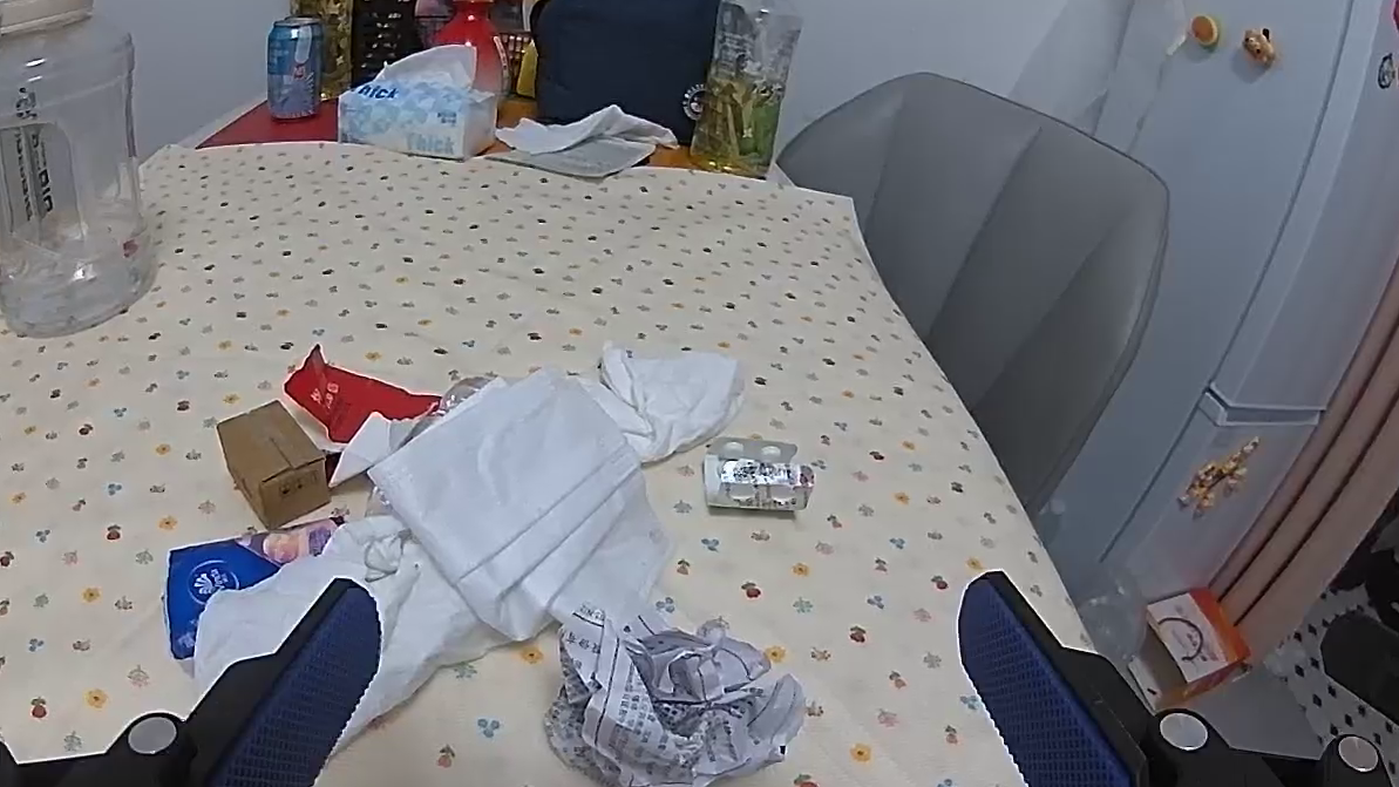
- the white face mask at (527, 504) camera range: 23.7 centimetres
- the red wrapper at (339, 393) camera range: 32.4 centimetres
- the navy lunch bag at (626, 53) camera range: 72.4 centimetres
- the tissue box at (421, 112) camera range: 60.1 centimetres
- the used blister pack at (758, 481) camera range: 30.2 centimetres
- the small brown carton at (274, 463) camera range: 25.0 centimetres
